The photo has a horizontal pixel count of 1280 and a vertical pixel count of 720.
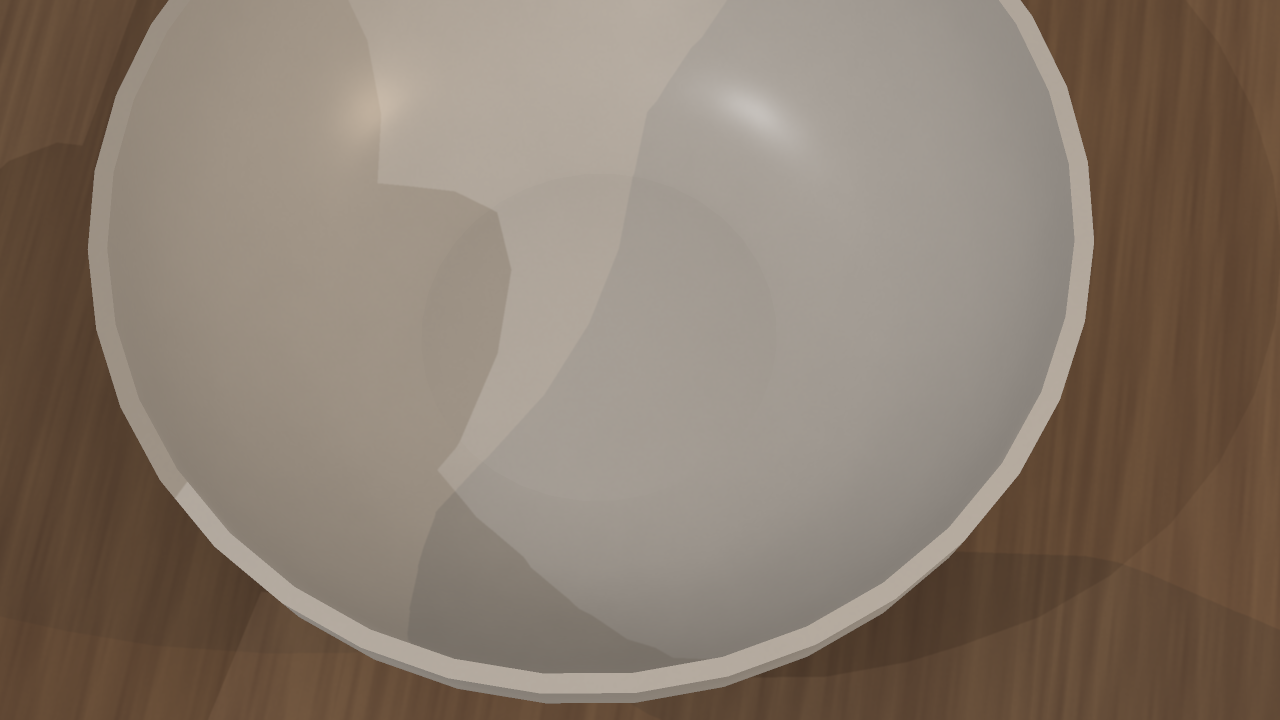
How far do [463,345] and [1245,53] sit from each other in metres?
0.153

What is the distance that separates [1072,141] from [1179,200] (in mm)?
63

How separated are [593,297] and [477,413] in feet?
0.096

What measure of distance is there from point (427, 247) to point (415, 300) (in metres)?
0.010

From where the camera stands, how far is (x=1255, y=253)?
449mm

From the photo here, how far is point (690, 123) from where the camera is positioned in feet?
1.488

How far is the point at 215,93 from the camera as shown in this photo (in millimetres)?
424

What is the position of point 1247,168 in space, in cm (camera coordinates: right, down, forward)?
(10.9, -3.4, 45.5)

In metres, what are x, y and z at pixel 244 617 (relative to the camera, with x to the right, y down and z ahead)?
(-0.066, 0.043, 0.426)

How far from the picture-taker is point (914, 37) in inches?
16.94

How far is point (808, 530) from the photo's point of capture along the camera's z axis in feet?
1.369

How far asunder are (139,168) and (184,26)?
0.024 meters

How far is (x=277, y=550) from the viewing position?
0.396 metres

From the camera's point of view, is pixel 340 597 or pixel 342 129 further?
pixel 342 129

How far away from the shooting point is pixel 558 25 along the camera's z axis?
0.451 metres

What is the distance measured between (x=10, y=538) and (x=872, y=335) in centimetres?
15.1

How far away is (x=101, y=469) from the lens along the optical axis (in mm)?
436

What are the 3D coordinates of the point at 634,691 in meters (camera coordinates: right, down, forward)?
(-0.001, 0.048, 0.364)

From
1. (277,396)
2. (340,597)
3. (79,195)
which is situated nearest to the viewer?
(340,597)

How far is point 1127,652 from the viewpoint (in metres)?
0.422

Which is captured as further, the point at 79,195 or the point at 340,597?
the point at 79,195

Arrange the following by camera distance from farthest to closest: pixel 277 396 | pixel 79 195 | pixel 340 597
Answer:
pixel 79 195, pixel 277 396, pixel 340 597
